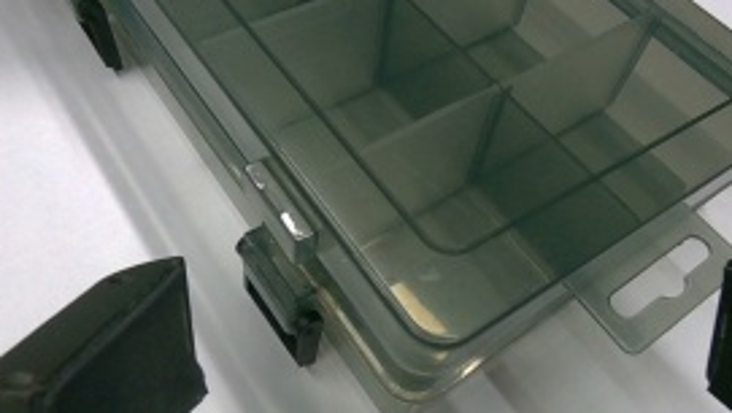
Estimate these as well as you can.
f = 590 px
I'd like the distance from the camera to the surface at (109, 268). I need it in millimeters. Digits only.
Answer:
157
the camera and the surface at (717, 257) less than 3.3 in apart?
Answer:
No
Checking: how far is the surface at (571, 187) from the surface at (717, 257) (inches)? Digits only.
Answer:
1.4
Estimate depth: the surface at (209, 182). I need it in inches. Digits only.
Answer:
6.9
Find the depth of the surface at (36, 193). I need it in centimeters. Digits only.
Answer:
16.9
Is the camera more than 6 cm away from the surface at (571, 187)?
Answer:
Yes
